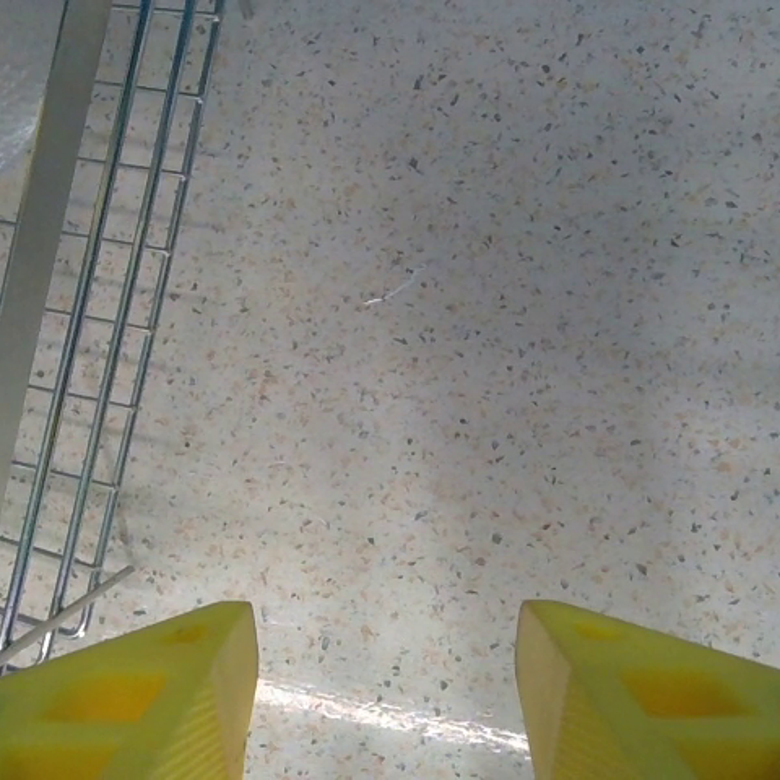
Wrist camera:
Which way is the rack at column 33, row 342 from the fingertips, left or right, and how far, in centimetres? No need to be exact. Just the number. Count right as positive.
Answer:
-9
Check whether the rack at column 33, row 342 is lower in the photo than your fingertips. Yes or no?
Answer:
no
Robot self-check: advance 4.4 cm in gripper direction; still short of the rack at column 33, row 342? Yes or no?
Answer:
yes
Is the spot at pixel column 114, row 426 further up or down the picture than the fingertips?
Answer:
up
